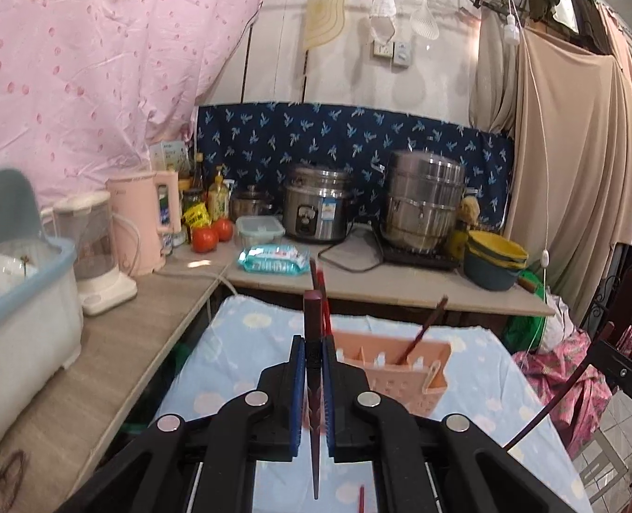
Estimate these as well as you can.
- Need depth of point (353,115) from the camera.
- 108.9 cm
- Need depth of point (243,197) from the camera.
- 113.0 cm
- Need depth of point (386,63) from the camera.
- 108.8 cm
